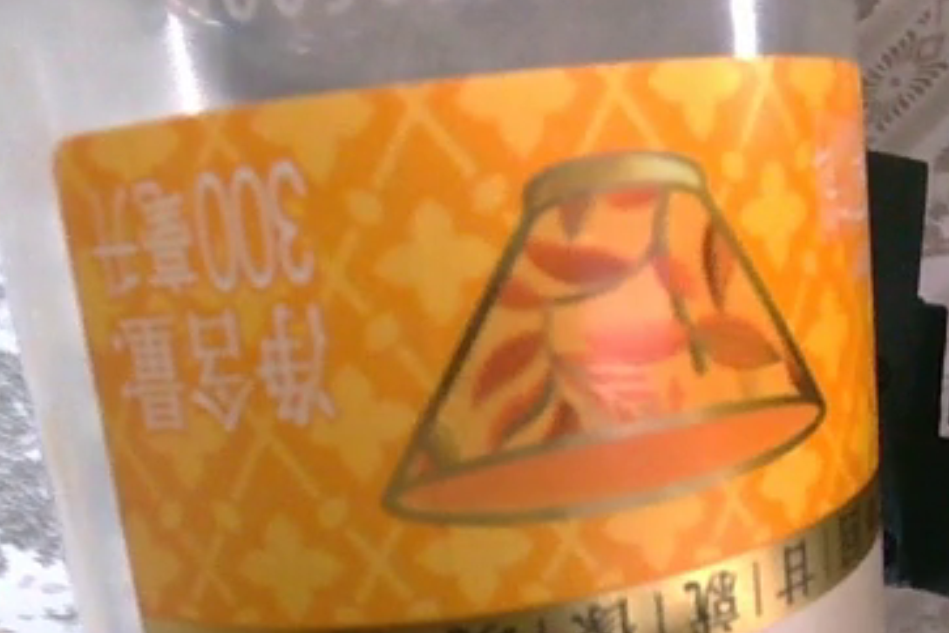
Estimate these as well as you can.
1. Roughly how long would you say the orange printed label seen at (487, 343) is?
It's about 4.4 cm long.
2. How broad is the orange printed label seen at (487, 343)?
I'd estimate 2.5 cm.
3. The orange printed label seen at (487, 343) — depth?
I'd say 4.8 cm.
